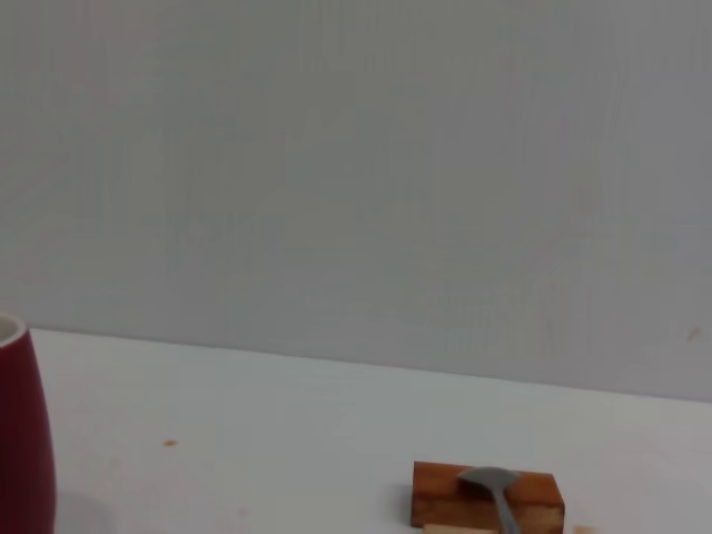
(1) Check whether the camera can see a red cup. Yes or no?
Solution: Yes.
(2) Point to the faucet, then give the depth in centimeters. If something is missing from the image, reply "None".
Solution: None
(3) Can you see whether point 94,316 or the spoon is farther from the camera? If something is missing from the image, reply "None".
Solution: point 94,316
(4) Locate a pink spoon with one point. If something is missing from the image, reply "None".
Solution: None
